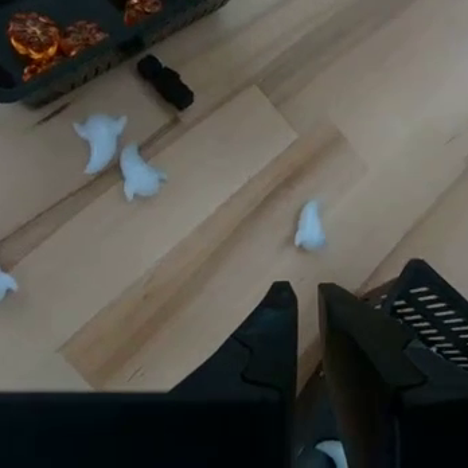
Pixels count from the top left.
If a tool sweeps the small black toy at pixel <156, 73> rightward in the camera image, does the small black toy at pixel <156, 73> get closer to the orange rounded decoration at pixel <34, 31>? No.
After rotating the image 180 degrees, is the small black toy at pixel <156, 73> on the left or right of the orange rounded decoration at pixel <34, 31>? Left.
